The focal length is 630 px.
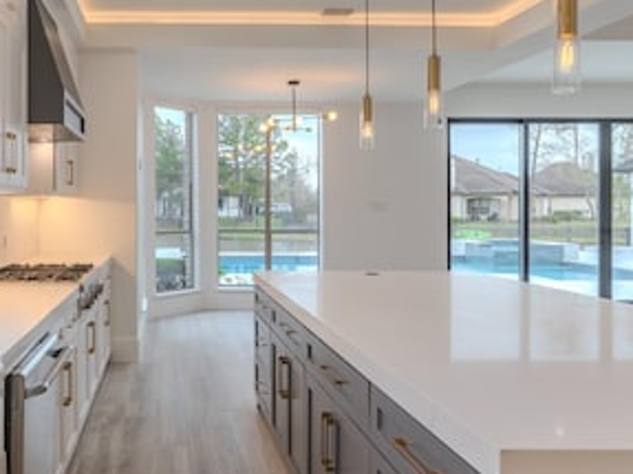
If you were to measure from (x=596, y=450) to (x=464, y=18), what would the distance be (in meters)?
5.13

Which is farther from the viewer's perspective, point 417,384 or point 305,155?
point 305,155

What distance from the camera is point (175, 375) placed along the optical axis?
193 inches

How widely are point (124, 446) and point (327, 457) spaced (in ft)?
5.07

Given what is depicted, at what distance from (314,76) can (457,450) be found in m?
5.77

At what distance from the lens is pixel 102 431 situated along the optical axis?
11.8 feet

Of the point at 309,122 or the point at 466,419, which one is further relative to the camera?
the point at 309,122

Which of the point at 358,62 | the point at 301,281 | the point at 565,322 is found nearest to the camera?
the point at 565,322

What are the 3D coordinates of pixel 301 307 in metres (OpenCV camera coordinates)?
(-0.08, 0.29, 2.65)

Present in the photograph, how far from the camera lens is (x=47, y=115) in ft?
10.4

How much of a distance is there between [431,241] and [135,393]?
5.35 meters

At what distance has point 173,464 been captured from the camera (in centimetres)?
326

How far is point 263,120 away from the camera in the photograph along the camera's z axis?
824cm

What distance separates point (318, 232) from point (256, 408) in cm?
455

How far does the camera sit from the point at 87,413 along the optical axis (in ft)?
11.8

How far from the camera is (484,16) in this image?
579cm

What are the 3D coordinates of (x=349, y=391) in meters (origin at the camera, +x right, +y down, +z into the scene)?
(0.08, 0.49, 2.11)

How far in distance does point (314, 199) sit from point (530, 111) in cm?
297

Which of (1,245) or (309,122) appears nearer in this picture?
(1,245)

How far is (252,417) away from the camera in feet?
13.3

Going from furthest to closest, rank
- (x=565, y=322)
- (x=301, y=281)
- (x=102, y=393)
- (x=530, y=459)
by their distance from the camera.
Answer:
(x=102, y=393)
(x=301, y=281)
(x=565, y=322)
(x=530, y=459)

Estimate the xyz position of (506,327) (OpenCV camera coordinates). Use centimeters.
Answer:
(59, 29, 231)

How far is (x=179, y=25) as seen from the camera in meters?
5.09
